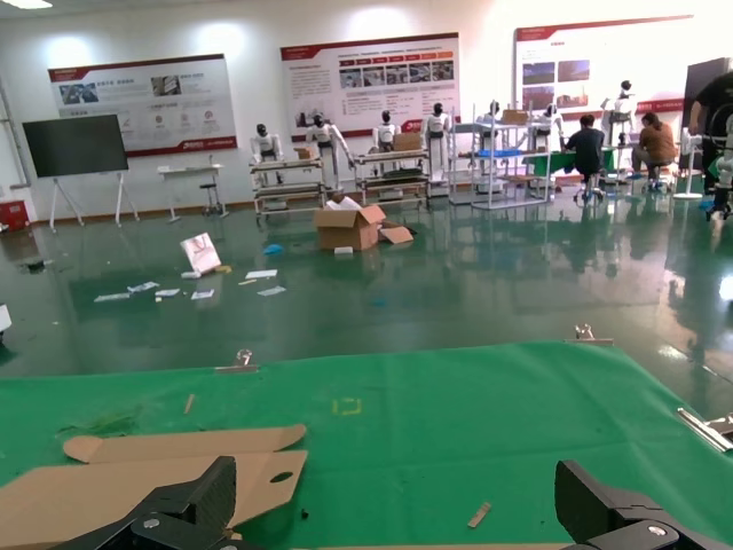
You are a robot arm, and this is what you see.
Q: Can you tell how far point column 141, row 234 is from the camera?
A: 600.6 cm.
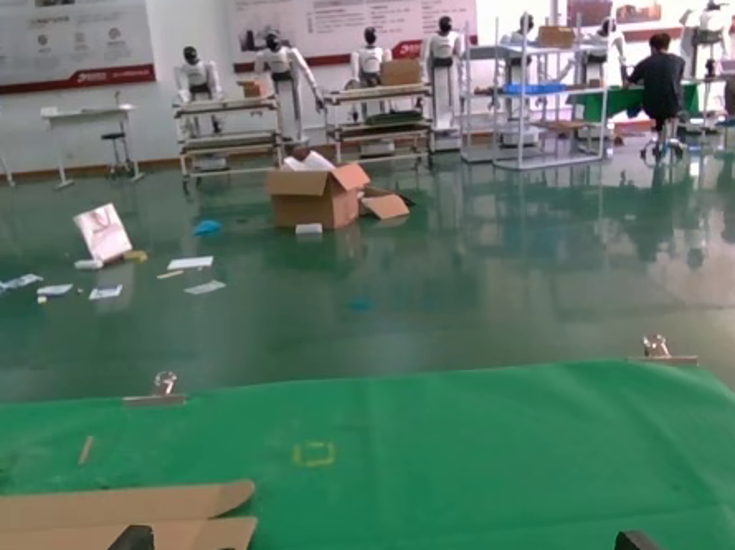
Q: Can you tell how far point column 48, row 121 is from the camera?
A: 642.9 cm.
